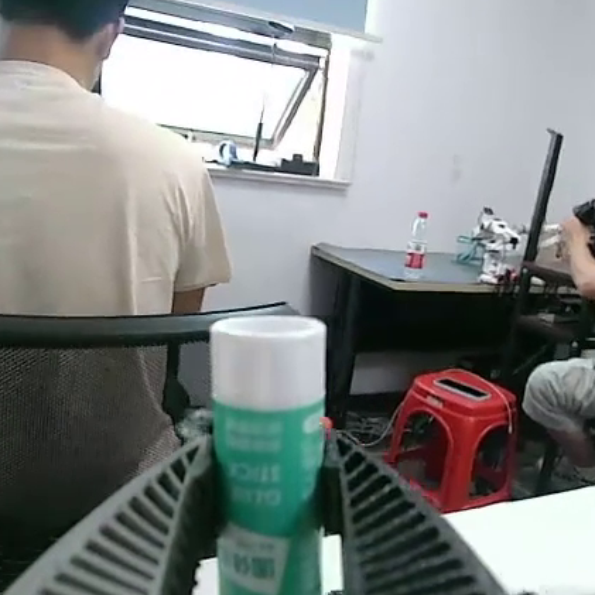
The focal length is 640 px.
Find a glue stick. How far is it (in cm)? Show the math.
Pixel: (267, 427)
Edge pixels: (224, 490), (317, 490)
Span in pixels = 317 - 224 = 93 px
Actual span ≈ 1.7 cm
Depth = focal length × actual span / span in pixels = 640 × 1.7 / 93 = 11.7 cm
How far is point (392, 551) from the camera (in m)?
0.093
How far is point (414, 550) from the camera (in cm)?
9.3
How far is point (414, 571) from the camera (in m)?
0.089
